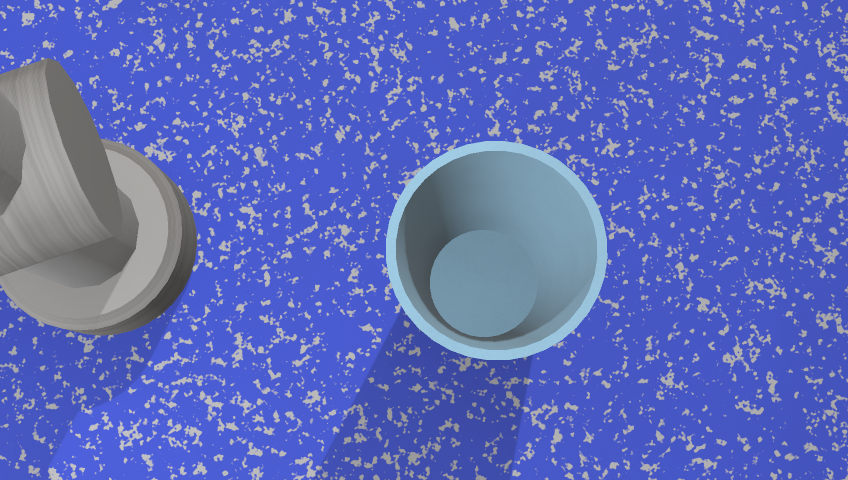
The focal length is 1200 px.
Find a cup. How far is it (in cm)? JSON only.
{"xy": [496, 250], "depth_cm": 44.7}
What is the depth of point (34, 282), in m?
0.415
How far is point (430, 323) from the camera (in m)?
0.359
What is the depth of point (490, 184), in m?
0.393
